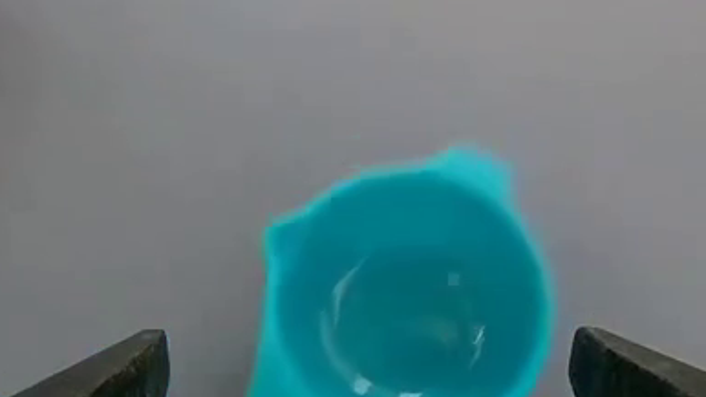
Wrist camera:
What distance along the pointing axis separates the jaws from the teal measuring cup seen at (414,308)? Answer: Around 5.0 centimetres.
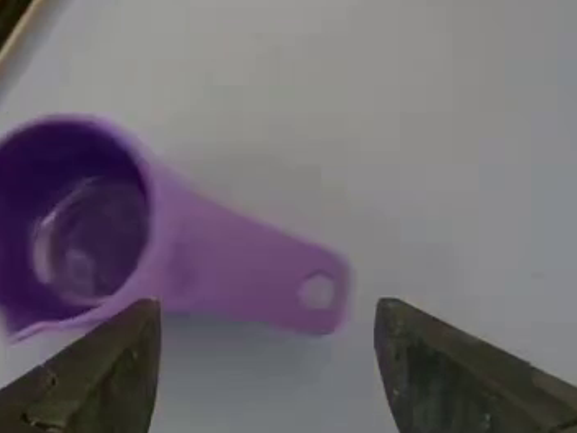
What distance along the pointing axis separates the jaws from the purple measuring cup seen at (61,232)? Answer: Around 10.0 centimetres.
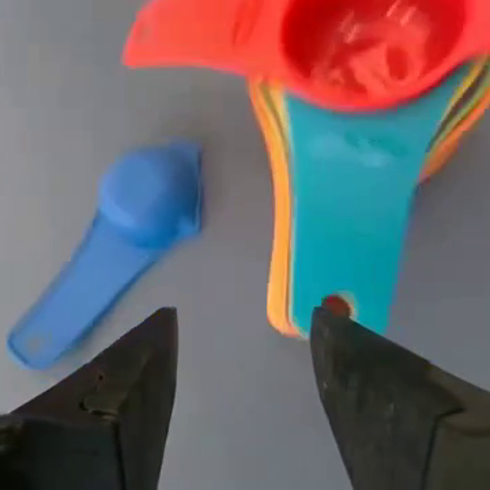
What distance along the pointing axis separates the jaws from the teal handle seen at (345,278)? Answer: Around 3.2 centimetres.
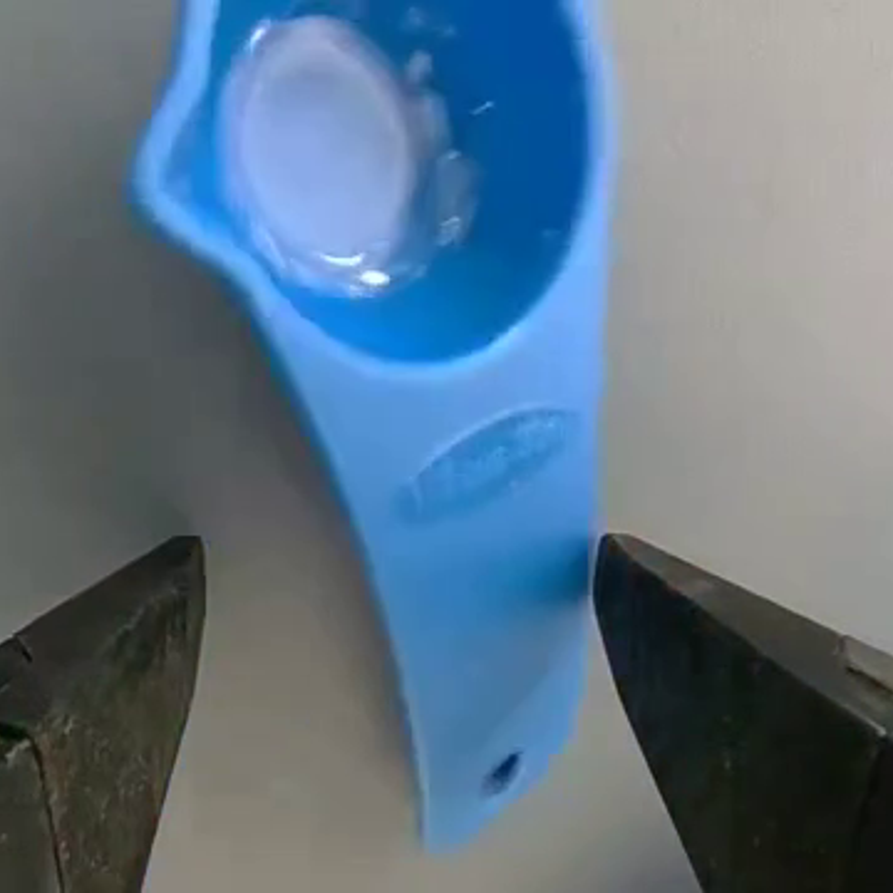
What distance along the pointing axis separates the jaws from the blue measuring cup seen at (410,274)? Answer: Around 1.0 centimetres.
